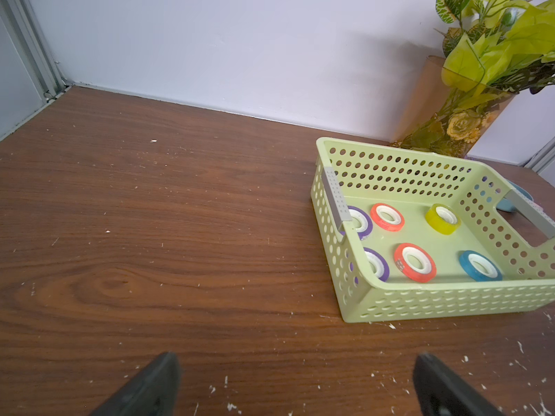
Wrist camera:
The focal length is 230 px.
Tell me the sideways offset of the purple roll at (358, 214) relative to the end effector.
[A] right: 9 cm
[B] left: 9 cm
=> A
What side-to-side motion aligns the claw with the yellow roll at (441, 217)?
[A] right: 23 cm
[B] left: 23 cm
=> A
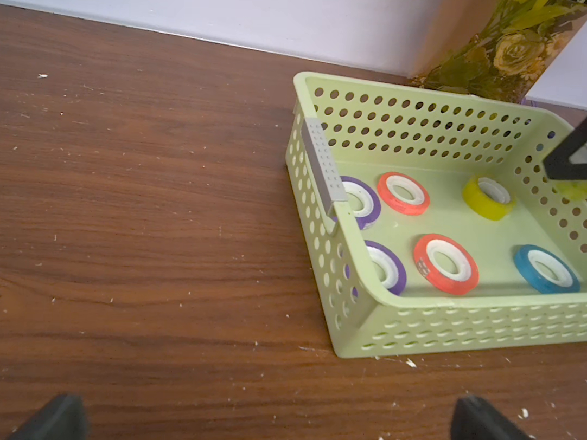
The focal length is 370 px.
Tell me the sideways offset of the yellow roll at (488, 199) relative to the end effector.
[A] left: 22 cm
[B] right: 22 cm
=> B
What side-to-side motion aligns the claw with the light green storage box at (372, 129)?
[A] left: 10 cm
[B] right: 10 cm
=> B
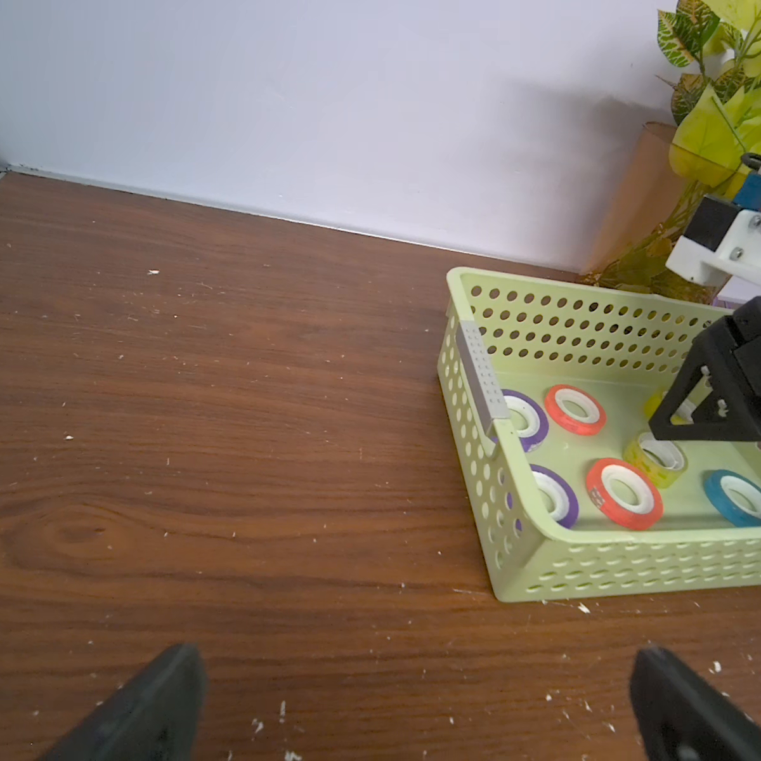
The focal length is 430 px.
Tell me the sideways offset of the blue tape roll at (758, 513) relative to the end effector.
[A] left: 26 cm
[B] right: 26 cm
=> B
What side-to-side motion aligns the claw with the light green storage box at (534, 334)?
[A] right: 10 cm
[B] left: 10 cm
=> A
